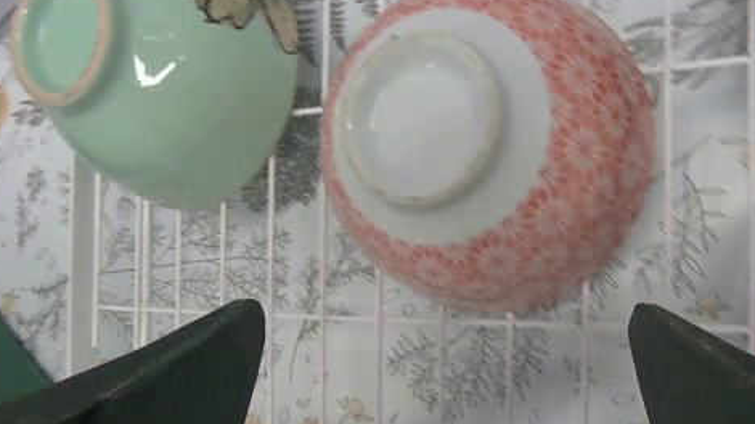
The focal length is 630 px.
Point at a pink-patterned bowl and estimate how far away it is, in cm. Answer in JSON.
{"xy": [487, 122], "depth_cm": 16.8}
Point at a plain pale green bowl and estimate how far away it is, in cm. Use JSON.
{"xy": [155, 42], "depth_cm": 22.4}
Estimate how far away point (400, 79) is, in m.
0.18
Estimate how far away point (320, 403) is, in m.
0.31
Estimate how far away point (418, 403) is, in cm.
28.7
